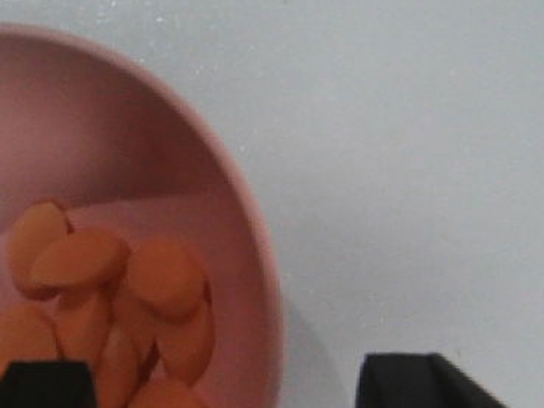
Input: What's the z-distance of the ham at pixel (x=87, y=340) from the camera? Roughly is fine. Reply in plain English.
Output: The distance from the camera to the ham at pixel (x=87, y=340) is 18 cm.
Input: Depth estimate for the spot at (x=473, y=71), please. Roughly is fine. Reply in plain English.
Output: Relative to the camera, the spot at (x=473, y=71) sits at a depth of 22 cm.
Input: How far away from the viewer does the spot at (x=451, y=259) sit? Roughly is fine. Reply in plain English.
Output: The estimated depth of the spot at (x=451, y=259) from the camera is 21 cm.
